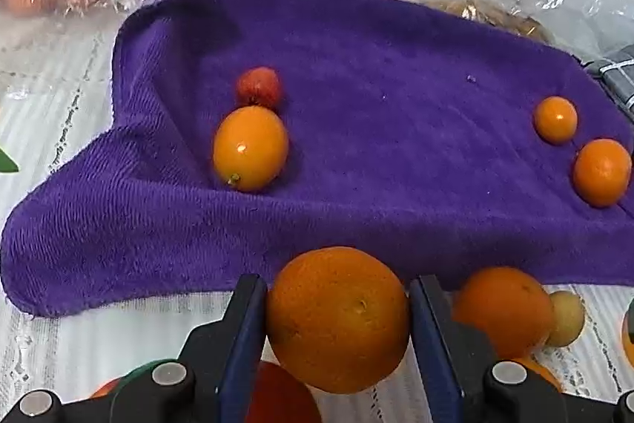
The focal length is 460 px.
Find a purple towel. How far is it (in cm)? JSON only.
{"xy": [405, 130], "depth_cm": 25.6}
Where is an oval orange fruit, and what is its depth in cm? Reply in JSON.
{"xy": [250, 139], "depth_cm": 17.7}
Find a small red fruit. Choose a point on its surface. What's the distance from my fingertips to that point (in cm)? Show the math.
Where the fingertips would meet: at (336, 289), depth: about 13.1 cm
Small red fruit: at (260, 86), depth: about 21.7 cm
Ahead = object depth - fingertip depth = 21.7 - 13.1 = 8.6 cm
Right of the fingertips: about -3.7 cm
Down from the fingertips: about -7.5 cm
Distance = sqrt(ahead^2 + right^2 + down^2) = sqrt(8.6^2 + (-3.7)^2 + (-7.5)^2) = 12.0 cm
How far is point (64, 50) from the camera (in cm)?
22.9
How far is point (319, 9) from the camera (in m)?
0.30
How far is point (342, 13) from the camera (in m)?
0.31
